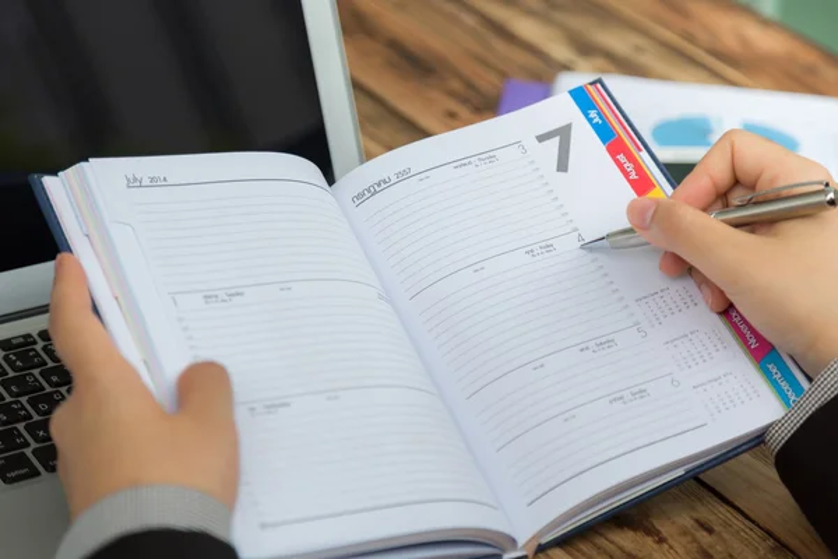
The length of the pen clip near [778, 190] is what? 3.7 cm
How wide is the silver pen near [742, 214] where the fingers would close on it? 1.0 cm
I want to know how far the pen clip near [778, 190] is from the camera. 55.7 cm
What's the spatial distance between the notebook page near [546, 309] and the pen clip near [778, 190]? 10.1 cm
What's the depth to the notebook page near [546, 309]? 53.9 cm
